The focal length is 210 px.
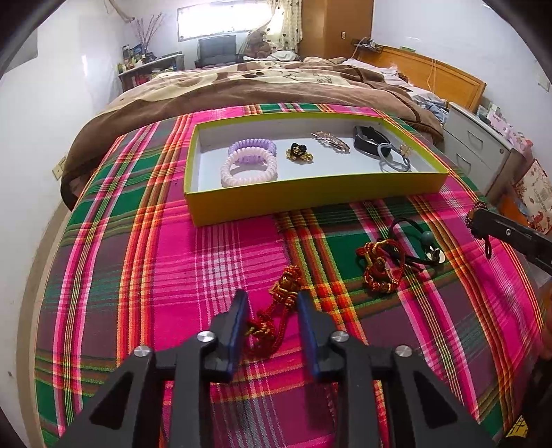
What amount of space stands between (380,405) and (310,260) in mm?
108

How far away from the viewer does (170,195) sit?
0.190 m

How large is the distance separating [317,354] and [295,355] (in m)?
0.041

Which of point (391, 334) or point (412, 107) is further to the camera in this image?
point (412, 107)

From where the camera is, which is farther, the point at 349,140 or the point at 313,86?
the point at 313,86

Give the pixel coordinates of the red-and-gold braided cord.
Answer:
(276, 310)

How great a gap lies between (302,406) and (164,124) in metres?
0.435

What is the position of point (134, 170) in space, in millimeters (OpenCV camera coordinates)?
(-180, -72, 225)

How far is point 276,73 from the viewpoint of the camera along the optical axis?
0.908 meters

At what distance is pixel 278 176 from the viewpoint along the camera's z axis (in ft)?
0.670

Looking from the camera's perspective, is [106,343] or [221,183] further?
[221,183]

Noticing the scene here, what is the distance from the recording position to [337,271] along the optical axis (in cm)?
13.9

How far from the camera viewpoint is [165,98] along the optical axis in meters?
0.623

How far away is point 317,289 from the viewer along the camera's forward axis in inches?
5.09

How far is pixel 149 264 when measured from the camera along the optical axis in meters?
0.136

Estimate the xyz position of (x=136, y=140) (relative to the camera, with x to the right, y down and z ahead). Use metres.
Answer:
(-0.233, -0.147, 0.284)

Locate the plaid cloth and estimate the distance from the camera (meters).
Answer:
(137, 275), 0.129 meters

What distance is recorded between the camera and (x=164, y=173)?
21.5cm

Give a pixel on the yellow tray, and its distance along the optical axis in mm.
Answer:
(311, 197), 167 mm

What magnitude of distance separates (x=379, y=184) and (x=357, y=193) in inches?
0.89
